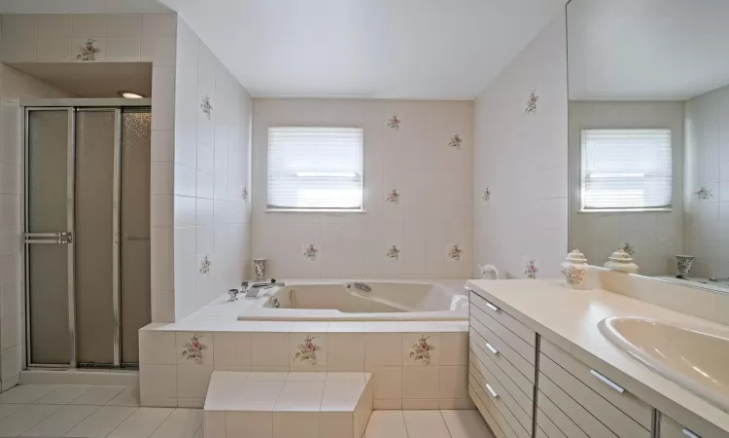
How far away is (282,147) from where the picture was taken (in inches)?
104

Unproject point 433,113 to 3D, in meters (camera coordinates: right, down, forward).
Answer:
(0.62, -0.95, 2.66)

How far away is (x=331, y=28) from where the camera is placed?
5.45 feet

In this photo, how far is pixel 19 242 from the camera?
1748mm

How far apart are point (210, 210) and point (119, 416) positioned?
46.5 inches

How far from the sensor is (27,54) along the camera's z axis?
1663 mm

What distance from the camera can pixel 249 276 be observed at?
2.61 m

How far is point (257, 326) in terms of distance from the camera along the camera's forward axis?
1580 millimetres

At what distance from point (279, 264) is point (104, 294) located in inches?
46.2

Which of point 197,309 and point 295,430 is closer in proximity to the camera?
point 295,430

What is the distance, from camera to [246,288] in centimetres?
229

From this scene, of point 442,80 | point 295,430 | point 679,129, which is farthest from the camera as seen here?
point 442,80

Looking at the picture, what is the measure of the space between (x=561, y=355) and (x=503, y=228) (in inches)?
55.7

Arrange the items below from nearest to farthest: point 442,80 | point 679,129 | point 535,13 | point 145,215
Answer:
point 679,129, point 535,13, point 145,215, point 442,80

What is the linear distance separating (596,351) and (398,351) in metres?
1.00

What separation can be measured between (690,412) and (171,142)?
2.09 m

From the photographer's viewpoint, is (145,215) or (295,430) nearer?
(295,430)

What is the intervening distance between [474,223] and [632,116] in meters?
1.53

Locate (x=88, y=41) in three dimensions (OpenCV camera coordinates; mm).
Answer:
(-1554, -1000, 1658)

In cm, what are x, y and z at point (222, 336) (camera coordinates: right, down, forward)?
(-74, 61, 152)

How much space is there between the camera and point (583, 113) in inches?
54.2

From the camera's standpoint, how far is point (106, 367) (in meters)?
1.80
